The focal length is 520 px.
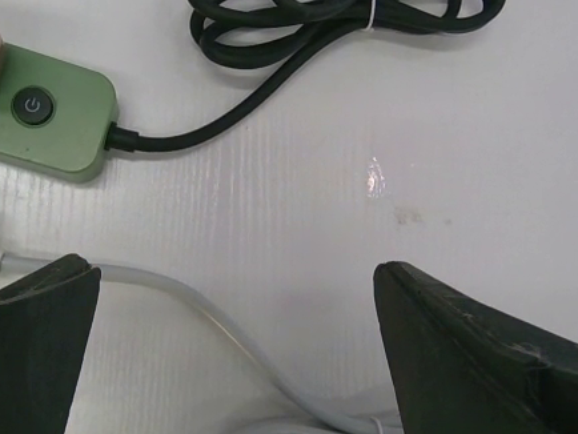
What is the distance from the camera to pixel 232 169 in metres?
0.256

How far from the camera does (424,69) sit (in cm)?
29.1

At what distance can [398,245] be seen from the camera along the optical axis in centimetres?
28.1

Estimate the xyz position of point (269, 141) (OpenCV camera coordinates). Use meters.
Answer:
(-0.010, -0.038, 0.263)

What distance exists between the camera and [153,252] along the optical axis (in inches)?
9.55

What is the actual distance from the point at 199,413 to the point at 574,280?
8.79 inches

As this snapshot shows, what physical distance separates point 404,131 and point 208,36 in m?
0.116

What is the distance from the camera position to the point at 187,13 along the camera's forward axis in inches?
9.97

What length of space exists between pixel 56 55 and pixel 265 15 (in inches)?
3.90

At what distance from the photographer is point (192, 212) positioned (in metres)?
0.249

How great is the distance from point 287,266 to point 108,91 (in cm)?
11.8

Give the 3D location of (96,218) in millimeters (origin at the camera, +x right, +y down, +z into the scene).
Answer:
(-89, 1, 236)

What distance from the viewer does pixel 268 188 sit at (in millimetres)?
261

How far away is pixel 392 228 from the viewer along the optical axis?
28.0cm

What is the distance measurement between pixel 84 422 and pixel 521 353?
0.679 ft

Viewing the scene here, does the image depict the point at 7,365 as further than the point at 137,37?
No

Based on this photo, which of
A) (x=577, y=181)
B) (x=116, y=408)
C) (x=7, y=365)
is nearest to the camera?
(x=7, y=365)

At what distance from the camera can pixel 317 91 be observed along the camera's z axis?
272mm

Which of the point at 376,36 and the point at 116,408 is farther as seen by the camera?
the point at 376,36

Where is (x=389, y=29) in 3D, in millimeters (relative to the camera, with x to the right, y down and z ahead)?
(54, -101, 286)

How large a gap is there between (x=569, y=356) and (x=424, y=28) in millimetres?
224

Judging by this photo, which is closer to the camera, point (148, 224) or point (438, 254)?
point (148, 224)

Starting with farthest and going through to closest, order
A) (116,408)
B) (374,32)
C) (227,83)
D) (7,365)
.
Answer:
(374,32) → (227,83) → (116,408) → (7,365)
